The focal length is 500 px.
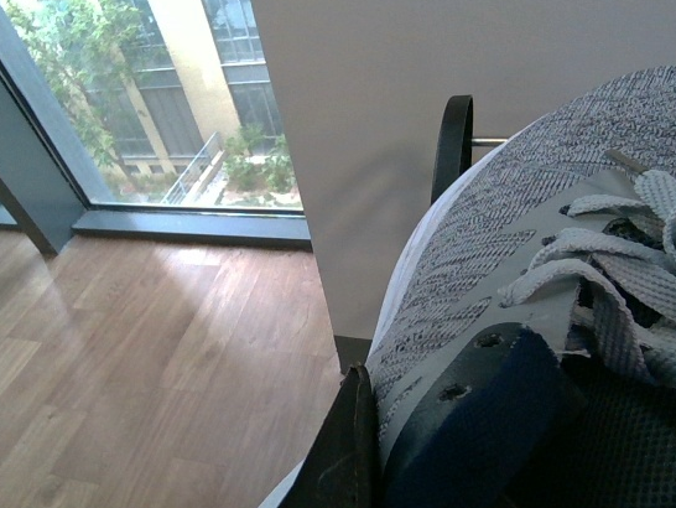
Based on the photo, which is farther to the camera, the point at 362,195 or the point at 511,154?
the point at 362,195

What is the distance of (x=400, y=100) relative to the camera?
55.0 cm

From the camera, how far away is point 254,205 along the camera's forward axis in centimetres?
148.0

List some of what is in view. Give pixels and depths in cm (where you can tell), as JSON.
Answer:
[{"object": "wooden floor", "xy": [119, 382], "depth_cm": 107.1}, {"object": "window", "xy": [119, 83]}]

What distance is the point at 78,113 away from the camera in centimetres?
145.0

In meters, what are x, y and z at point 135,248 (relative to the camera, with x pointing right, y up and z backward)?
(-0.604, 0.016, -1.461)

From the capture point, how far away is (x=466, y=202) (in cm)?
13.9

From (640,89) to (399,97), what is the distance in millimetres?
420

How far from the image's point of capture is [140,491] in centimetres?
86.6

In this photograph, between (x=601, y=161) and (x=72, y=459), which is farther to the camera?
(x=72, y=459)

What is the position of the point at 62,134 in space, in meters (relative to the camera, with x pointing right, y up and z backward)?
(-0.831, 0.360, -1.480)

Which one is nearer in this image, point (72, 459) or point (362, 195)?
point (362, 195)

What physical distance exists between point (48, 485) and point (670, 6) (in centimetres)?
116.0

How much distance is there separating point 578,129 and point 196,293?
120.1cm

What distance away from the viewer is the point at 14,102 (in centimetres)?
138.7

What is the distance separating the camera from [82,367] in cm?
112.4

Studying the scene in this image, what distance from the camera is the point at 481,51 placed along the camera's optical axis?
0.493 m

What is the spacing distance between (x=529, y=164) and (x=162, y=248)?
1.415m
